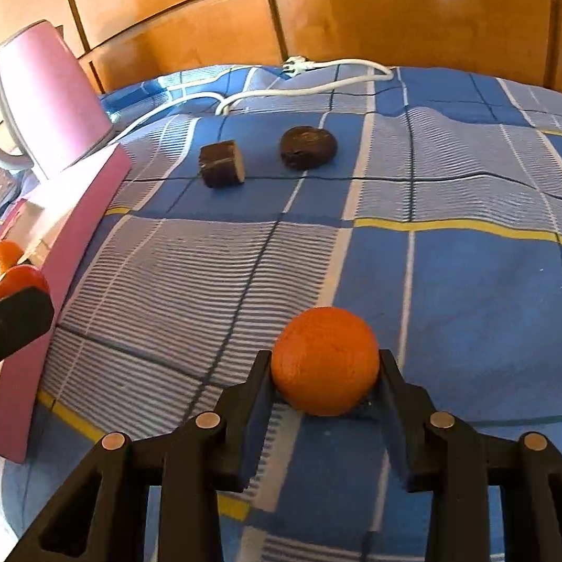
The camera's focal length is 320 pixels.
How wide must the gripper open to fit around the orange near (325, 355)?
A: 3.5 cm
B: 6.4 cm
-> A
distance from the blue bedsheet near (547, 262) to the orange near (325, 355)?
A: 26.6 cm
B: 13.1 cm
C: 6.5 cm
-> B
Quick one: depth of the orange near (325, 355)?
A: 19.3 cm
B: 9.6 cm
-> B
